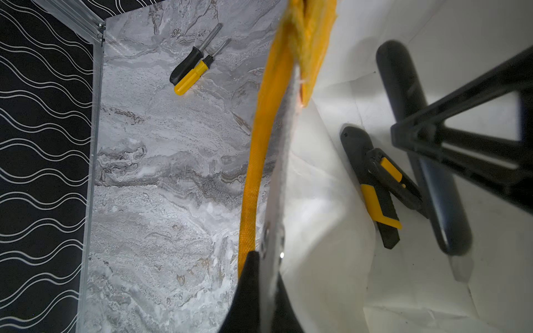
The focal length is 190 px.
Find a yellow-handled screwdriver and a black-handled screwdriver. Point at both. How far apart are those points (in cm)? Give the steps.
Yellow-handled screwdriver: at (193, 75), depth: about 34.1 cm
Black-handled screwdriver: at (195, 56), depth: about 34.5 cm
Difference across the image: about 3.5 cm
Depth difference = 34.5 - 34.1 = 0.4 cm
Distance = sqrt(difference across the image^2 + depth difference^2) = sqrt(3.5^2 + 0.4^2) = 3.5 cm
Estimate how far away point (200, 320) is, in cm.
27.5
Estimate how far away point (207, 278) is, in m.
0.284
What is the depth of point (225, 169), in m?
0.311
